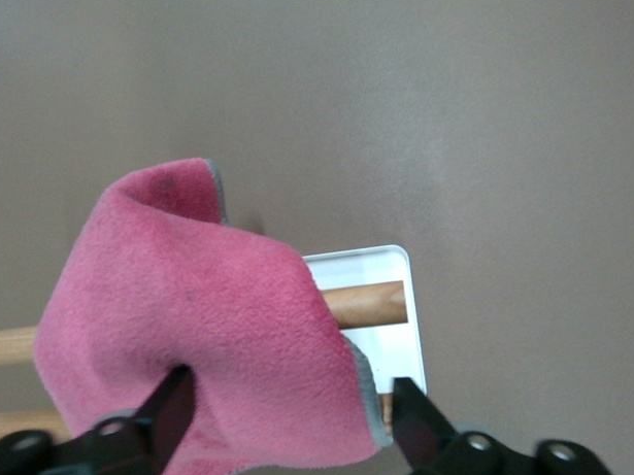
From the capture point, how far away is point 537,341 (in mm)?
233

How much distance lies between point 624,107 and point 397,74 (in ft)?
0.455

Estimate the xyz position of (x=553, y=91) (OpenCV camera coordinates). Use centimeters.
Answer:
(14.8, -9.2, 24.9)

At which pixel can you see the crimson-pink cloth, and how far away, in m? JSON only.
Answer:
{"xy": [202, 333], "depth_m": 0.131}

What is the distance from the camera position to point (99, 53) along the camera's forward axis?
0.345 meters

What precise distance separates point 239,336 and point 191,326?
17 millimetres

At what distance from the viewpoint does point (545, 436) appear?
0.225 m

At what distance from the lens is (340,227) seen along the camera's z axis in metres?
0.272

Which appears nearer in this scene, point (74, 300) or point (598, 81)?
point (74, 300)

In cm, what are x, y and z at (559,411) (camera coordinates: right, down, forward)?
(14.0, 10.0, 22.5)

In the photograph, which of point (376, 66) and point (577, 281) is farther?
point (376, 66)

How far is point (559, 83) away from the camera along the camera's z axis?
24.9 centimetres

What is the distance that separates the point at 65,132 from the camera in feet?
1.128

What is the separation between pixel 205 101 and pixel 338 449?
0.267 m

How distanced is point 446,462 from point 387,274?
0.540 feet

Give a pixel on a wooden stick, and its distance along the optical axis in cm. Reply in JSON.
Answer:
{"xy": [368, 304], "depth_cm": 13.5}

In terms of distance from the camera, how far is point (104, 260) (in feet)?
0.481

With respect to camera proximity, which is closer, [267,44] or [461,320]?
[461,320]

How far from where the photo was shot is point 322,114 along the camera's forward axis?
286 millimetres
